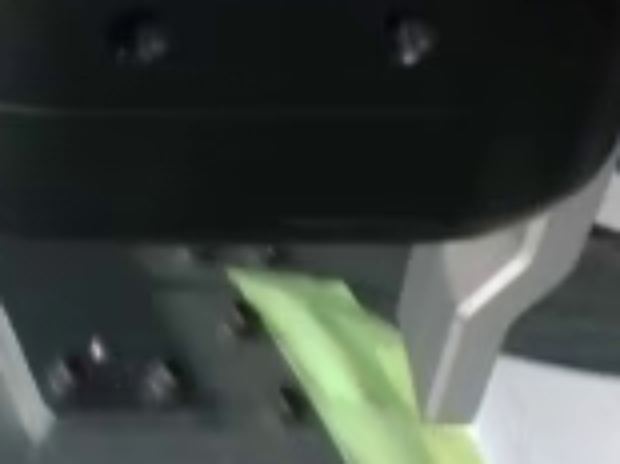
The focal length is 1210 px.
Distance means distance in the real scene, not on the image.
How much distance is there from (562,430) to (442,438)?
2.69 inches

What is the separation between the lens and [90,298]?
0.31 metres

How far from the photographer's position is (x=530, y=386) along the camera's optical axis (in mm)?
414

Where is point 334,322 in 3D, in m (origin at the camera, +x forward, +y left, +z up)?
(0.368, -0.007, -0.027)

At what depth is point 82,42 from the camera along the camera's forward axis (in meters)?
0.08

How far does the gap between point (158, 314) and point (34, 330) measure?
0.05 metres

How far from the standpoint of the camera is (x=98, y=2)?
76 mm

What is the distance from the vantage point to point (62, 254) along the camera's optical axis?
31.4 cm

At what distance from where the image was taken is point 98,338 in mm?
298

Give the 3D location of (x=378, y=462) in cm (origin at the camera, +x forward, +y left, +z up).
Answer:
(33.4, -1.9, -6.3)

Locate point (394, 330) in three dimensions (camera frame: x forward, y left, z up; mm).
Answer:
(385, -26, -31)

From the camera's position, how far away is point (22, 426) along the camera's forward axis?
0.27 metres

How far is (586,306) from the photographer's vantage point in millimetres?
514

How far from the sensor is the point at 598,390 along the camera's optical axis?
0.45m
